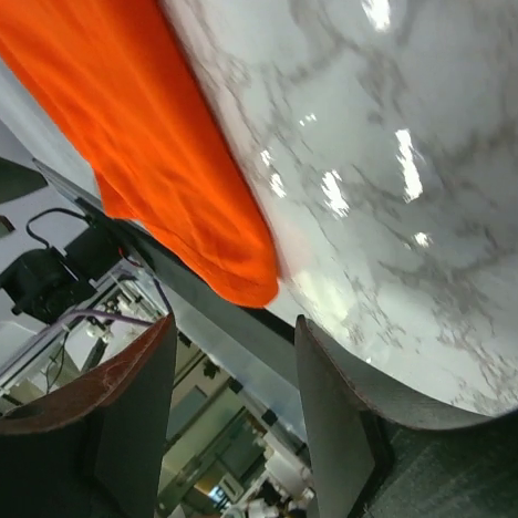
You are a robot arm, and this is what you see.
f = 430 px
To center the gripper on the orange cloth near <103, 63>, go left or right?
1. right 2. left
2. left
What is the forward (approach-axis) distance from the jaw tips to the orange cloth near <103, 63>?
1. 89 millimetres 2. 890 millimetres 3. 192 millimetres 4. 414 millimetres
1. 89 millimetres
